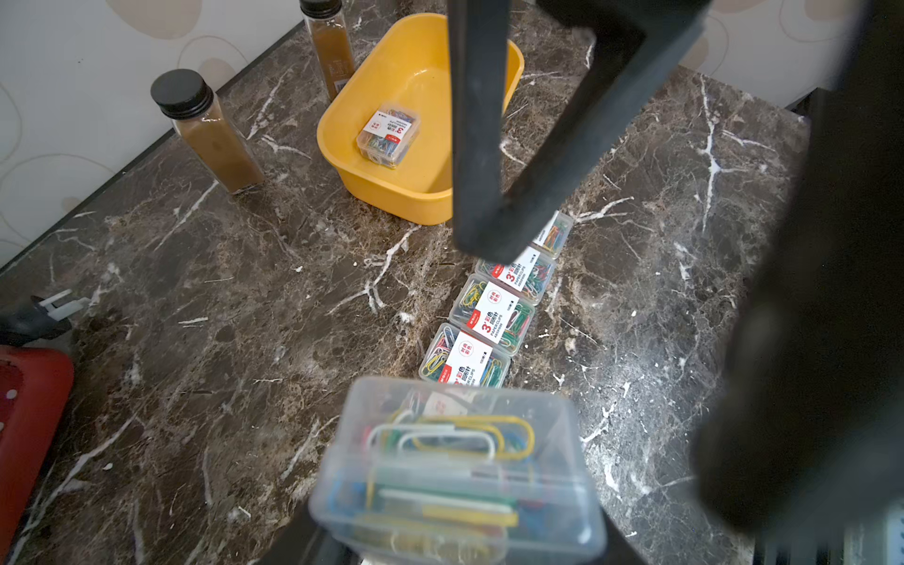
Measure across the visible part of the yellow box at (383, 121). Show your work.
Real size ≈ 19.8 cm
Edges: (383, 37), (385, 210)
Apparent size = √((385 - 383)² + (210 - 37)²) = 173 px
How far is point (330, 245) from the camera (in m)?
0.338
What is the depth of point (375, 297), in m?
0.319
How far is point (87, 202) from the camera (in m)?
0.352
